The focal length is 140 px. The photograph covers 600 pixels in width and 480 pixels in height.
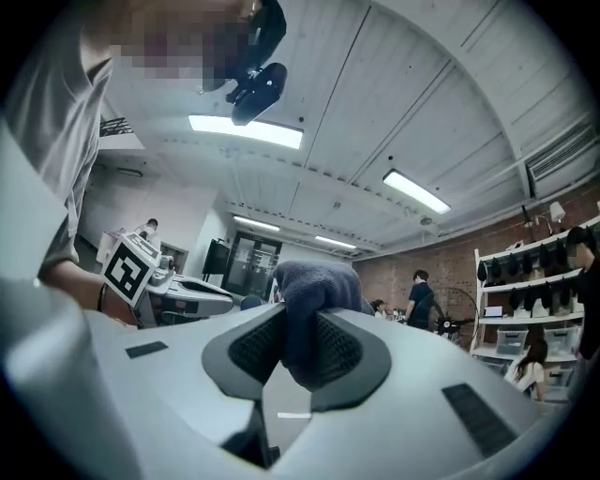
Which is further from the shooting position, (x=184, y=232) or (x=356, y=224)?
(x=356, y=224)

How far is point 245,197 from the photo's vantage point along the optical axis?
323.9cm

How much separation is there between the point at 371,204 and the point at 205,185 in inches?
140.57

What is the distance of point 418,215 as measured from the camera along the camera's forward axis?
92.60 inches

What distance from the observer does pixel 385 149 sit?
4.596 ft

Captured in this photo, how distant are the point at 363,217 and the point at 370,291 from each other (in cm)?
259.5

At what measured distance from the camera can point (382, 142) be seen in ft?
4.349

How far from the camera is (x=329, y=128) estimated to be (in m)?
1.353

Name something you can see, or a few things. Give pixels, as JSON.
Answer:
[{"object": "cloth", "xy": [313, 281]}]

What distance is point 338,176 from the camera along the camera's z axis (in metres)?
2.046

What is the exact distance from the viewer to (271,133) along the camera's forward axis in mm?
1126

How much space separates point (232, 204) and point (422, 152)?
13.670 ft

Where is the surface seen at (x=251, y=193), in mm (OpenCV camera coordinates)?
(-1093, -950, 3015)

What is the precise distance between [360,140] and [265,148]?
1238 millimetres

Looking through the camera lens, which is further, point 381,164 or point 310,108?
point 381,164

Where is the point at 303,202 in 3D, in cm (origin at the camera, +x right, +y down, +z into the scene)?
(5.2, -71.5, 301.2)

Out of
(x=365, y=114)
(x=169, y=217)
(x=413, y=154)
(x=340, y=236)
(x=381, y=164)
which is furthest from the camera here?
(x=340, y=236)

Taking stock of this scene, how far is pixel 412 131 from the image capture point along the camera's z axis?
1079mm
